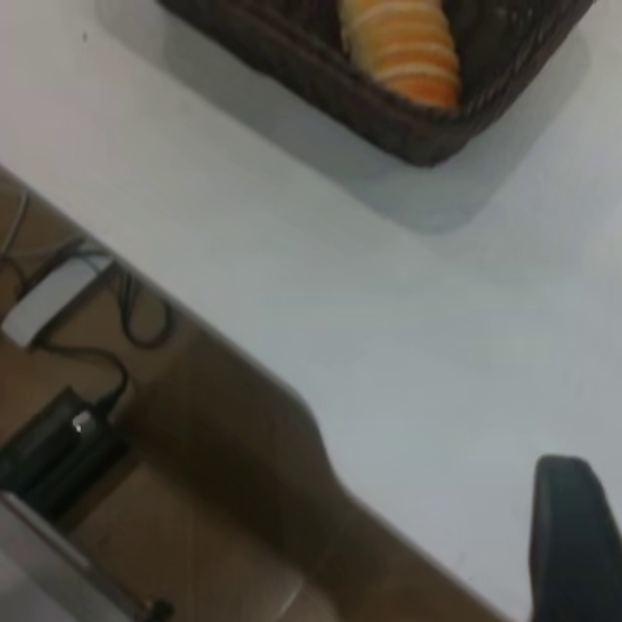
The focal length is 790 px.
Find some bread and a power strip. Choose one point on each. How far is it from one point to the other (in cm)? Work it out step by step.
Bread: at (406, 48), depth ≈ 45.7 cm
Power strip: at (55, 303), depth ≈ 137.0 cm
Difference across the image ≈ 58.6 cm
Depth difference = 137.0 - 45.7 = 91.3 cm
Total distance = sqrt(difference across the image^2 + depth difference^2) = sqrt(58.6^2 + 91.3^2) = 108.5 cm
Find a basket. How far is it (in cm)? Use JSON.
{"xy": [412, 120], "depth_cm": 40.0}
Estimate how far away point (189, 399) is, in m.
1.32
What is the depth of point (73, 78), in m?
0.51
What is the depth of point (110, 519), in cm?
124.3
